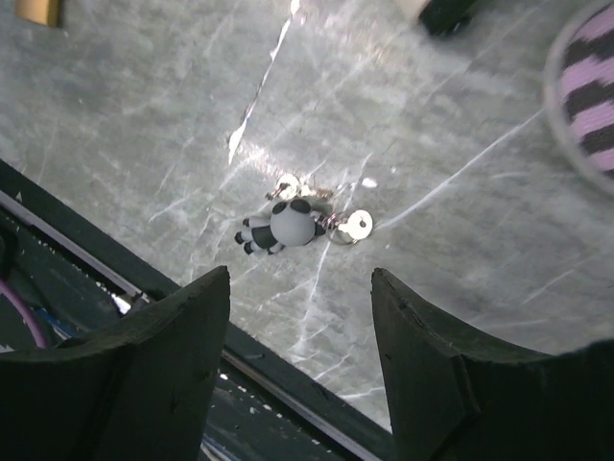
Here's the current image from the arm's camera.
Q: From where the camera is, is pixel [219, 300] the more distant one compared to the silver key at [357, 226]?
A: No.
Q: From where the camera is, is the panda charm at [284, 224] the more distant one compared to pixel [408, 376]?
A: Yes.
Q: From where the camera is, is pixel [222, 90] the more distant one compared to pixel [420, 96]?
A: Yes.
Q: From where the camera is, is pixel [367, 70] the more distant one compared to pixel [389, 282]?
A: Yes.
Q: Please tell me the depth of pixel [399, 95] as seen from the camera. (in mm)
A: 200
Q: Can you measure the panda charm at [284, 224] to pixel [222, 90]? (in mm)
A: 93
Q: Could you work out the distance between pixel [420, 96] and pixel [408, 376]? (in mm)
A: 154
